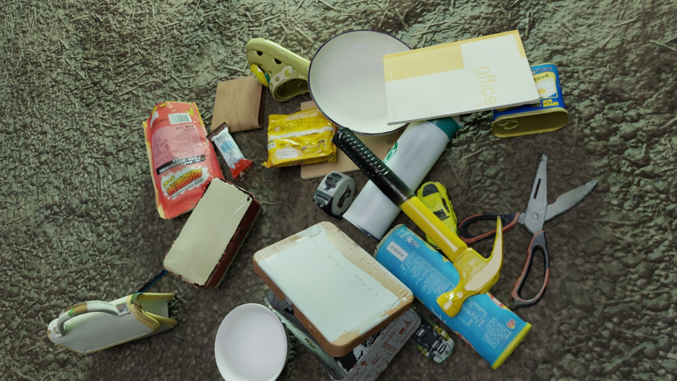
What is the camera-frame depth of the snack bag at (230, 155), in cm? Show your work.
Edges: (215, 129), (245, 174)
Real size across the view ≈ 9.6 cm
Apparent size = √((245 − 215)² + (174 − 129)²) = 54 px
Focal length ≈ 490 px
Distance from the camera = focal length × real size ÷ apparent size = 490 × 9.6 ÷ 54 = 87.1 cm
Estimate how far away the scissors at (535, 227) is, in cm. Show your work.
Edges: (545, 155), (511, 308)
Real size across the view ≈ 21.4 cm
Apparent size = √((545 − 511)² + (308 − 155)²) = 157 px
Distance from the camera = focal length × real size ÷ apparent size = 490 × 21.4 ÷ 157 = 66.8 cm
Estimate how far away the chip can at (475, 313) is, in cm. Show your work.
Edges: (381, 239), (514, 349)
Real size across the view ≈ 22.8 cm
Apparent size = √((514 − 381)² + (349 − 239)²) = 173 px
Distance from the camera = focal length × real size ÷ apparent size = 490 × 22.8 ÷ 173 = 64.6 cm
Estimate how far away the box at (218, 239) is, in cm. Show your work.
Edges: (240, 187), (185, 281)
Real size across the view ≈ 17.4 cm
Apparent size = √((240 − 185)² + (281 − 187)²) = 109 px
Distance from the camera = focal length × real size ÷ apparent size = 490 × 17.4 ÷ 109 = 78.2 cm
